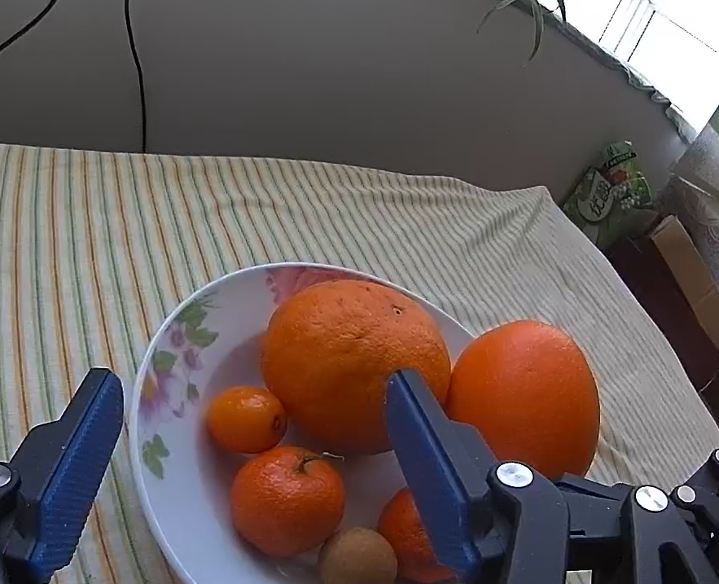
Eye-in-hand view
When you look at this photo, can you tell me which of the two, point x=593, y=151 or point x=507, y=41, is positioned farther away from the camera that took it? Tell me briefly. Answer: For point x=593, y=151 versus point x=507, y=41, the deeper object is point x=593, y=151.
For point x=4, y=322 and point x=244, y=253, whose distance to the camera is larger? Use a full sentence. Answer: Of point x=4, y=322 and point x=244, y=253, the more remote from the camera is point x=244, y=253.
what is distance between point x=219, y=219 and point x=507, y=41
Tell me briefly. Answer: distance from point x=219, y=219 to point x=507, y=41 is roughly 45.7 centimetres
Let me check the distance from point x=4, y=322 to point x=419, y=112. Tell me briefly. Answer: Point x=4, y=322 and point x=419, y=112 are 50.4 centimetres apart.
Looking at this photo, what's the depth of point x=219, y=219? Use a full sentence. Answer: The distance between the camera and point x=219, y=219 comes out to 27.3 centimetres.
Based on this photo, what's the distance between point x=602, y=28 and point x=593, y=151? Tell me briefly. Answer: Point x=602, y=28 and point x=593, y=151 are 138.2 centimetres apart.
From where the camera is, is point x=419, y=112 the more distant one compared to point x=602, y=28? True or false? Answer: false
